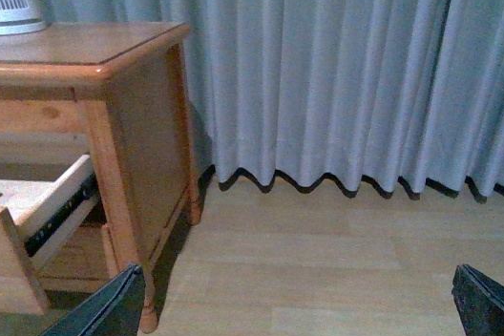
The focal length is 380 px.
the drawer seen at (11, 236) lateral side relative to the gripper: left
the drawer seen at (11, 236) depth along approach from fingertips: 223 millimeters
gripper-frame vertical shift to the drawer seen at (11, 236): down 152 millimeters
